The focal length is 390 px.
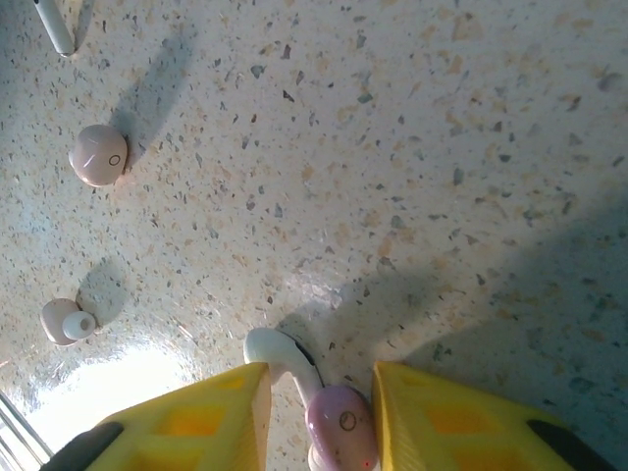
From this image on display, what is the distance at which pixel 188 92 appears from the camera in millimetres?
112

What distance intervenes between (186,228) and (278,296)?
0.040 meters

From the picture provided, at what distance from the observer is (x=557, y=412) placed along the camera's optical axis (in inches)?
2.85

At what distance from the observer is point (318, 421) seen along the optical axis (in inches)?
3.65

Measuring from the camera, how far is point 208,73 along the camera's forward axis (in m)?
0.107

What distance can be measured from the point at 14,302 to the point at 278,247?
208mm

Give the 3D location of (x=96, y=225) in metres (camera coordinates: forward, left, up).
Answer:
(0.155, 0.089, 0.006)

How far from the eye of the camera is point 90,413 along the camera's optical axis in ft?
0.625

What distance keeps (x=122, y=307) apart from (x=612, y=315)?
158 mm

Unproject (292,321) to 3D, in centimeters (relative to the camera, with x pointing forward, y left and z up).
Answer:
(10.5, 0.6, -2.2)

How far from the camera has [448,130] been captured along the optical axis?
0.075m

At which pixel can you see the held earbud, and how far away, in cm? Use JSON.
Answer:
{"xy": [339, 425], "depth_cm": 9.1}

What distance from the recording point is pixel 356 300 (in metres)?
0.093

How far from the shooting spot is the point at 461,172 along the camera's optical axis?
7.5cm

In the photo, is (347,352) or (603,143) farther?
(347,352)

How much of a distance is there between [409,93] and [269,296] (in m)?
0.064

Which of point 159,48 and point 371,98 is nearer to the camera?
point 371,98

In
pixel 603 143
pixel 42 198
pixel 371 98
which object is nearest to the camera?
pixel 603 143
